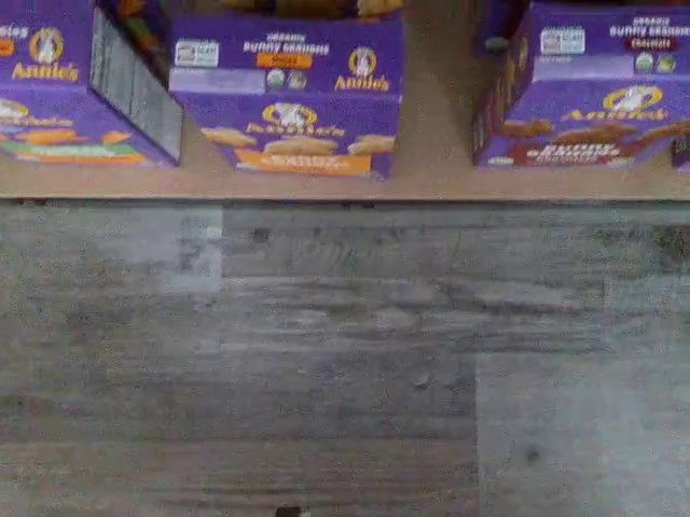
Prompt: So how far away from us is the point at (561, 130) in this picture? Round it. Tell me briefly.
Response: The depth of the point at (561, 130) is 0.46 m.

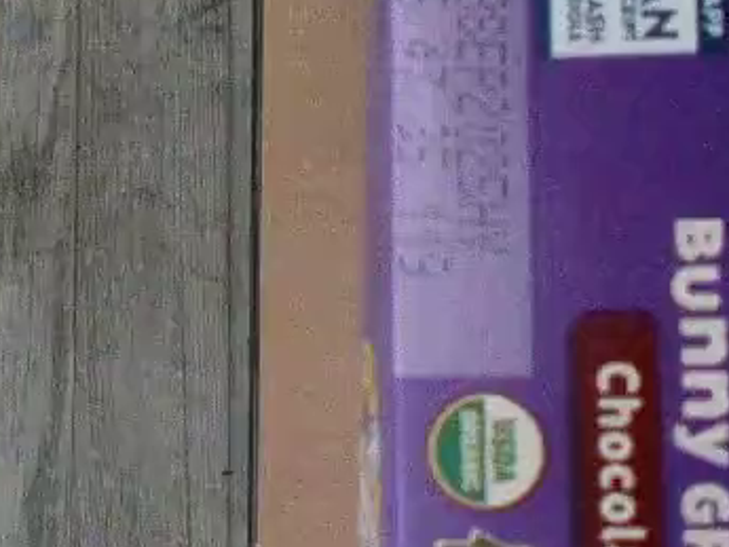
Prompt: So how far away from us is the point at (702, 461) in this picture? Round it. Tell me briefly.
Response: The depth of the point at (702, 461) is 0.11 m.

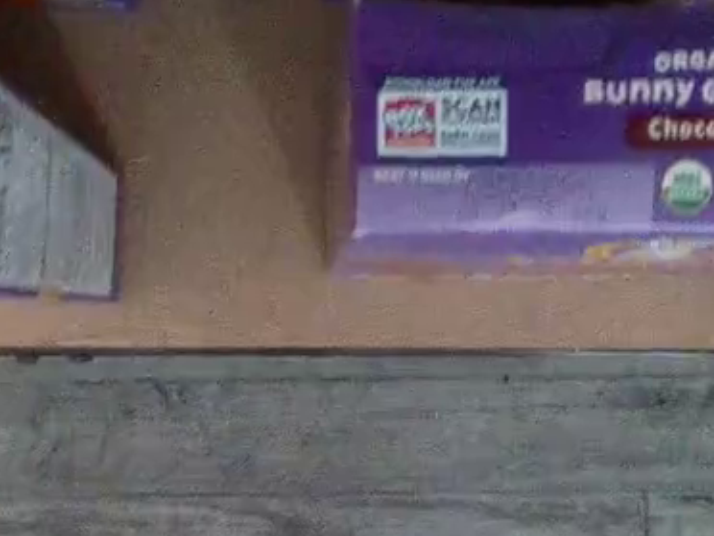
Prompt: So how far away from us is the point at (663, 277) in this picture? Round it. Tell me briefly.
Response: The depth of the point at (663, 277) is 0.43 m.

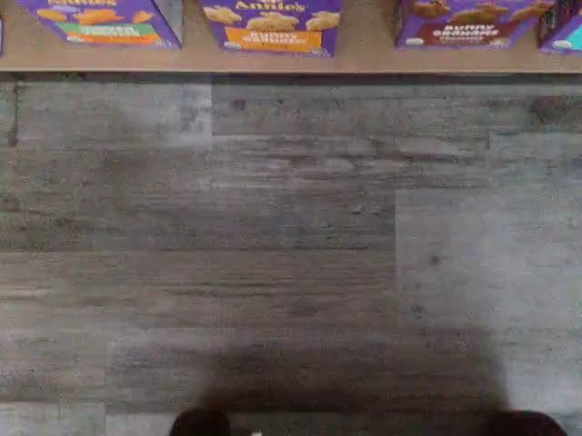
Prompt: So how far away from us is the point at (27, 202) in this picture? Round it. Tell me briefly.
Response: The depth of the point at (27, 202) is 0.75 m.

